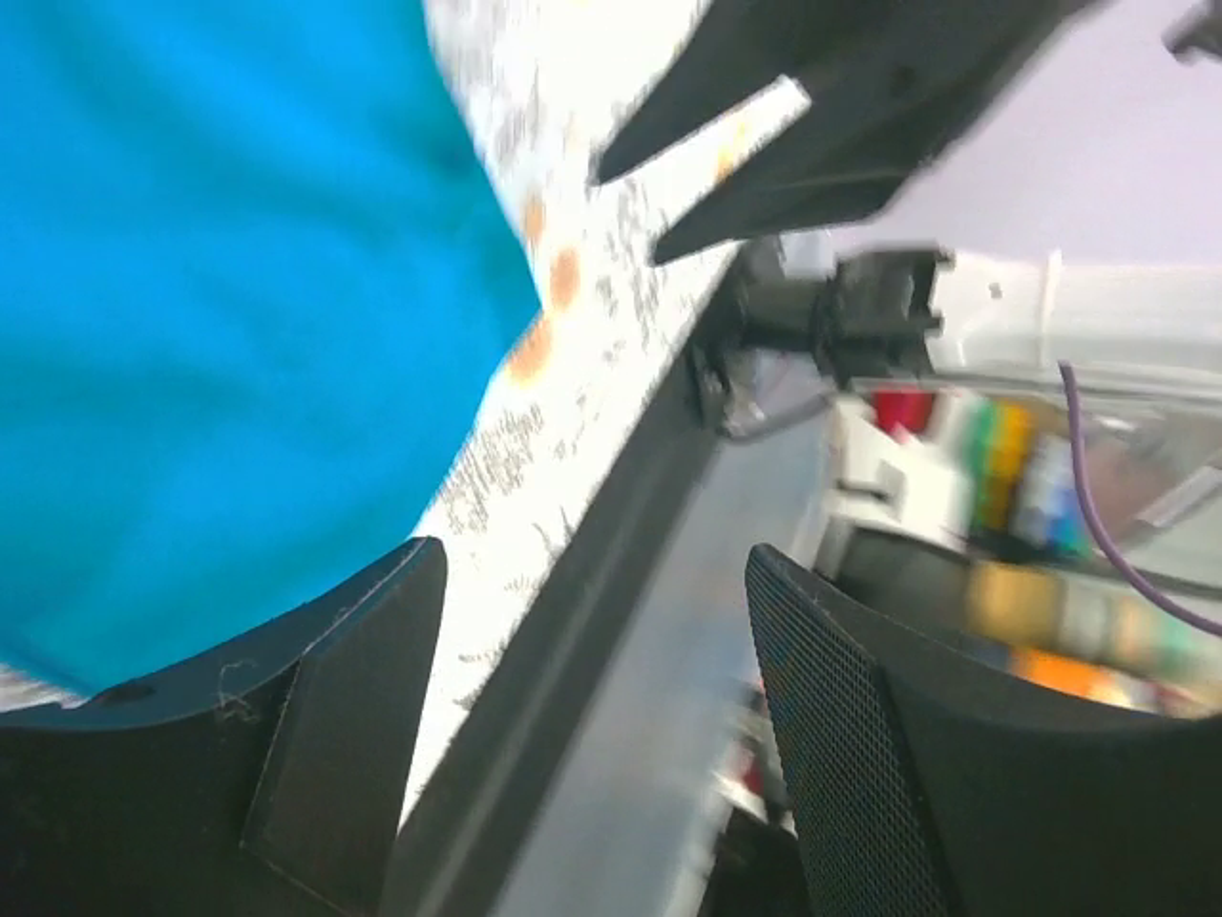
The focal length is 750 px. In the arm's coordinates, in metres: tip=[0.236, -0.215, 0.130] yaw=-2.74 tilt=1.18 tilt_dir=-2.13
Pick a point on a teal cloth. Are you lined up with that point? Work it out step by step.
Teal cloth: at (212, 304)
Where the gripper would land if lowered straight down: (277, 486)
Error right in the picture ≈ -0.001 m
Error up in the picture ≈ 0.045 m
Picture right, in the arm's axes = (cos(yaw), sin(yaw)) = (cos(-2.74), sin(-2.74)) = (-0.920, -0.391)
Picture up, in the arm's axes = (-sin(yaw), cos(yaw)) = (0.391, -0.920)
Move = error right × picture right + error up × picture up = -0.001 × (-0.920, -0.391) + 0.045 × (0.391, -0.920) = (0.019, -0.041) m
New position = tip + move = (0.236, -0.215) + (0.019, -0.041) = (0.255, -0.256) m
Distance to move = √(0.019² + (-0.041)²) = 0.045 m
Lined up (within 0.02 m)? 0.045 ≥ 0.02, so no
